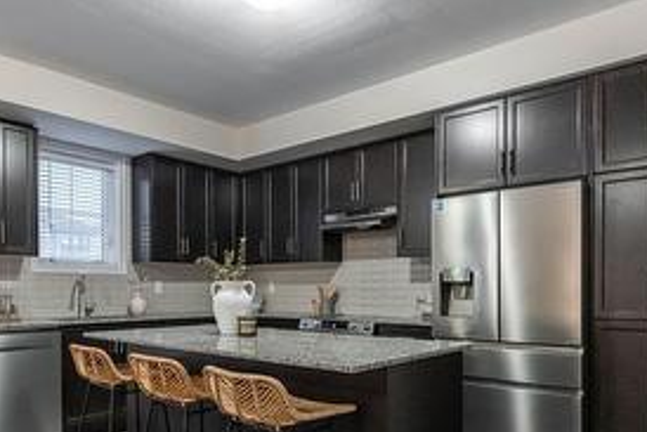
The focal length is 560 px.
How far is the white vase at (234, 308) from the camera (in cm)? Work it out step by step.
Edge pixels: (234, 280), (234, 336)
Actual size ≈ 31.8 cm
Size in pixels = 336 - 280 = 56 px
Depth = focal length × actual size / size in pixels = 560 × 31.8 / 56 = 318.0 cm
